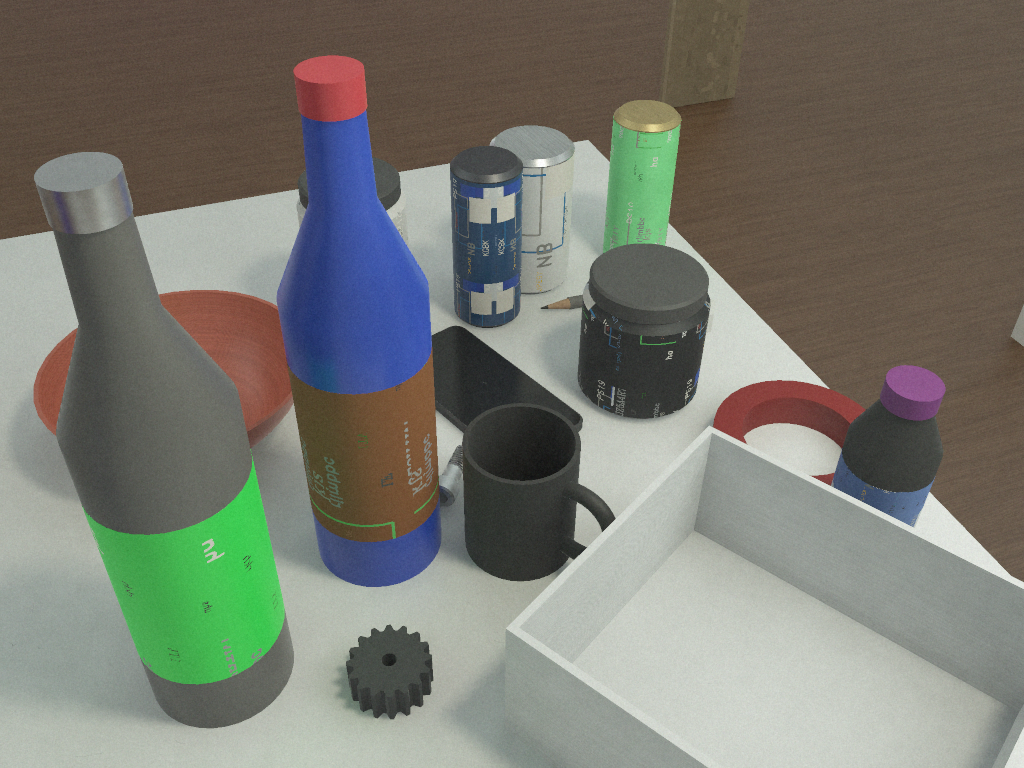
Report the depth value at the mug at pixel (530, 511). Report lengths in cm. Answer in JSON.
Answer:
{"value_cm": 56.2}
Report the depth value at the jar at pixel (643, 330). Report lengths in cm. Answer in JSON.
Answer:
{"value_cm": 65.9}
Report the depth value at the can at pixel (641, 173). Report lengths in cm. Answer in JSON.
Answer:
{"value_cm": 79.4}
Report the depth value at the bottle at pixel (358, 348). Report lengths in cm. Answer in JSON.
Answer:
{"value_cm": 48.2}
